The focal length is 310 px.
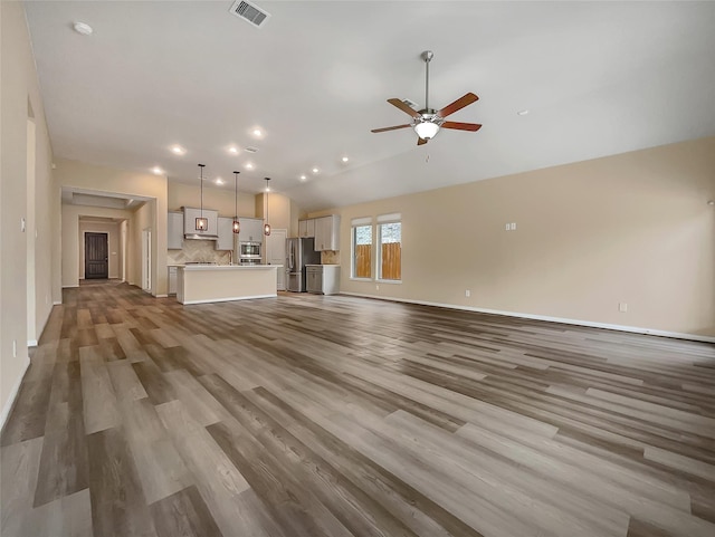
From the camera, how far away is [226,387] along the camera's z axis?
2.57 meters

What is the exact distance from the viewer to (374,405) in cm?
229

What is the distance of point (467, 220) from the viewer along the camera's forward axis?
688 cm

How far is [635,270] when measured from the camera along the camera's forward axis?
4844 mm

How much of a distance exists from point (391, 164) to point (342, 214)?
3.17 m

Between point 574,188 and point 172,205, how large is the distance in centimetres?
1014

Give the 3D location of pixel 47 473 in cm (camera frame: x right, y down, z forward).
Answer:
(-154, 102, 151)

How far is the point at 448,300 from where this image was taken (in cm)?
721

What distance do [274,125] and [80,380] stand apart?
4272 millimetres

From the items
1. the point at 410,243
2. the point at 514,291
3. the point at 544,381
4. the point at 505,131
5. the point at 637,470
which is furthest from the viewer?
the point at 410,243

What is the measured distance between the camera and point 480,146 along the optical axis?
5684mm

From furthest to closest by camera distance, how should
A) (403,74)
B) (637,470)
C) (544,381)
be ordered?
(403,74) → (544,381) → (637,470)

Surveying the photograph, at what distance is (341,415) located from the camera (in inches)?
84.0

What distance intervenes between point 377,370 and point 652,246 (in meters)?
4.86

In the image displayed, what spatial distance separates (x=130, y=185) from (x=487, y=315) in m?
9.13

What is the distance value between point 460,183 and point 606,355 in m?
4.52

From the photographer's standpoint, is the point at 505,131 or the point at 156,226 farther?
the point at 156,226

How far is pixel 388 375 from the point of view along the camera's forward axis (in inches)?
114

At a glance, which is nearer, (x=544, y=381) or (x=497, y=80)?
(x=544, y=381)

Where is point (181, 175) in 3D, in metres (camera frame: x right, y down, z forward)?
(-4.79, -2.52, 8.31)

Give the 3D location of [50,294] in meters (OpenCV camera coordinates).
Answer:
(-6.31, 0.53, 6.28)

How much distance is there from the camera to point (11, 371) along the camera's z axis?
89.7 inches

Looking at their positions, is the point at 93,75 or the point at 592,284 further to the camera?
the point at 592,284
